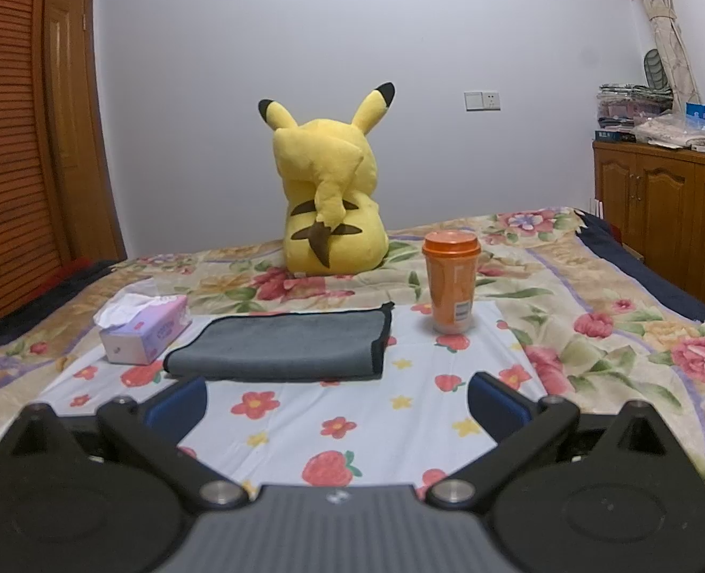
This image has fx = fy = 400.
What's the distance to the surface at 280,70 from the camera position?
1.655 metres

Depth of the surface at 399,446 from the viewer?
0.352 metres

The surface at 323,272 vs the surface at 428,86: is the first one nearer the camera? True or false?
true

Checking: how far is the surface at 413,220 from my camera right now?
1.882 metres

